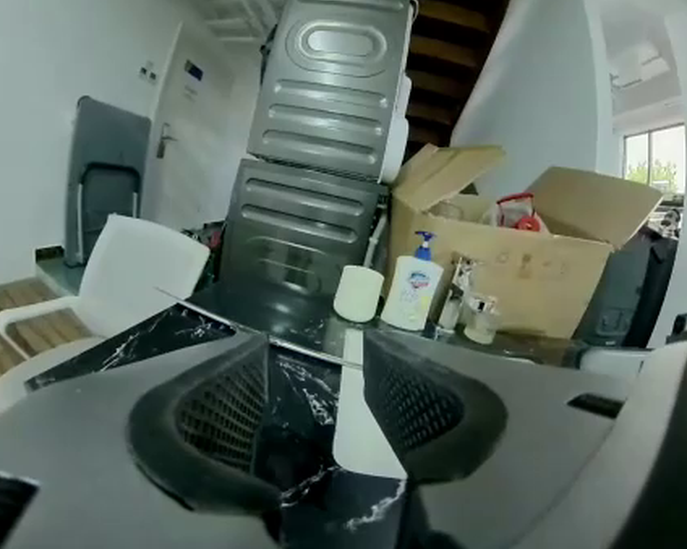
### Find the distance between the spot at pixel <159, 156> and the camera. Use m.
1.762m

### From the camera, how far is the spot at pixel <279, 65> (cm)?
63.5cm

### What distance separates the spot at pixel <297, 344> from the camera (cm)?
38.8cm

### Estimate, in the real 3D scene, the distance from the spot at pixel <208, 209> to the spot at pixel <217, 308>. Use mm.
3083mm

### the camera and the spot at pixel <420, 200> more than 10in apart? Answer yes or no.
Yes

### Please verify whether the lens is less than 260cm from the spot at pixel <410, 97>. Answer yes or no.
Yes

